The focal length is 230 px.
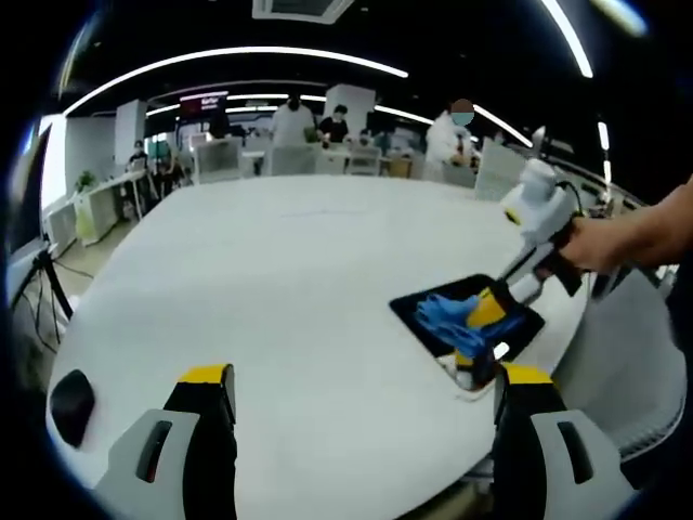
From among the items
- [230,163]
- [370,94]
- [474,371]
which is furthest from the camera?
[370,94]

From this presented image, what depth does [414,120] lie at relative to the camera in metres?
3.733

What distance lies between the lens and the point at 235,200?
65.0 cm

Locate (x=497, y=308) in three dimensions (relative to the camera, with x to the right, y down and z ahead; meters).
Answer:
(0.151, 0.048, 0.213)

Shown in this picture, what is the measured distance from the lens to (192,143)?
193.6 centimetres

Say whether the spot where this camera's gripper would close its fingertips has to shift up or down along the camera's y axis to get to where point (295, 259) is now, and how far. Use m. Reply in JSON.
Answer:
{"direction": "up", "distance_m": 0.057}

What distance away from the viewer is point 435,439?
143 mm

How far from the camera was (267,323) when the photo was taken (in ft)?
0.794

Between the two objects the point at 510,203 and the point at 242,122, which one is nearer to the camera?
the point at 510,203

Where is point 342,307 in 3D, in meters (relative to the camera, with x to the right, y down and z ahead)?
(-0.019, 0.055, 0.284)

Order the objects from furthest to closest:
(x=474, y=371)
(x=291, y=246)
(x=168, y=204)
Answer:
(x=168, y=204) → (x=291, y=246) → (x=474, y=371)

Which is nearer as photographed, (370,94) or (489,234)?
(489,234)

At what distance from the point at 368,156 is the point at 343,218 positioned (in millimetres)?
2879

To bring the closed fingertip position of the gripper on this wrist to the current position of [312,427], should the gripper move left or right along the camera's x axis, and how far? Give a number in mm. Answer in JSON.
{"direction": "left", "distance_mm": 34}

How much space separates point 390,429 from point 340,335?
117 millimetres

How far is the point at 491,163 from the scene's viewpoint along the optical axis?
109.0 centimetres

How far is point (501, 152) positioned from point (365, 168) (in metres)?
2.291

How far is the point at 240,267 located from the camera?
332 millimetres

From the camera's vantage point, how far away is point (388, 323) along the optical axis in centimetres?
26.8

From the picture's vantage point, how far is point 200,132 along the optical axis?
6.278 feet

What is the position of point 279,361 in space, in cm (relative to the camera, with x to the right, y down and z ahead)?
(-7.6, 9.5, 20.1)

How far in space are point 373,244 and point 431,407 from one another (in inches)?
13.20

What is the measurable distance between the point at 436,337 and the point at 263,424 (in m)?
0.204

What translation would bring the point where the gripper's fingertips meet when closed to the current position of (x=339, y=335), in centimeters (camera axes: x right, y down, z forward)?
(-1.8, 2.8, 11.9)

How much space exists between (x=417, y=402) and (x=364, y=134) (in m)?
4.089

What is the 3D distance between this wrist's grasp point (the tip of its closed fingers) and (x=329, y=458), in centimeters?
9.8

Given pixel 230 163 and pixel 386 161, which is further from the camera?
pixel 386 161
